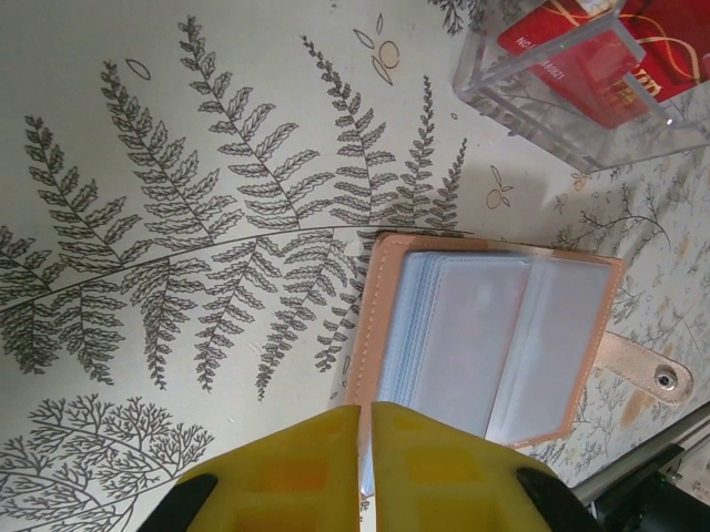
The estimated depth of point (277, 220) from the camera is 11.9 cm.
The depth of point (215, 98) is 10.1 cm.
Point (595, 473) sits 35.8 cm from the camera.
The distance between the lens and point (114, 515) is 11.6 cm.
In camera coordinates, point (120, 472) has a depth of 11.3 cm.
The camera is separated from point (377, 225) by 14.1 cm.
The estimated distance from point (277, 220) to point (595, 473) is 37.4 cm.
